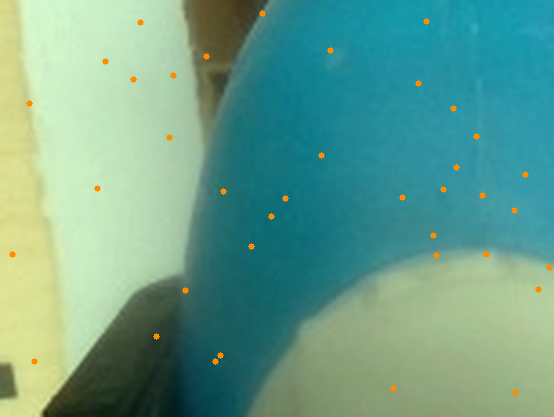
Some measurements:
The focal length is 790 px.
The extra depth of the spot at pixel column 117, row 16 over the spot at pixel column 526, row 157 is 37.8 cm.
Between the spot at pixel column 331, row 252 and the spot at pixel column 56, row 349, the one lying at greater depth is the spot at pixel column 56, row 349.
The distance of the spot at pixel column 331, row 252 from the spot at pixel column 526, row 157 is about 1.9 cm.
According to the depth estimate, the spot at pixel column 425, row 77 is 7.0 cm from the camera.
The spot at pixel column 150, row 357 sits 8.3 cm from the camera.
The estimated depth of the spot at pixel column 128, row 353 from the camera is 8.5 cm.
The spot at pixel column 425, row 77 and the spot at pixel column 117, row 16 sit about 39.8 cm from each other.
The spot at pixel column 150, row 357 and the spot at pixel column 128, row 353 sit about 0.3 cm from each other.
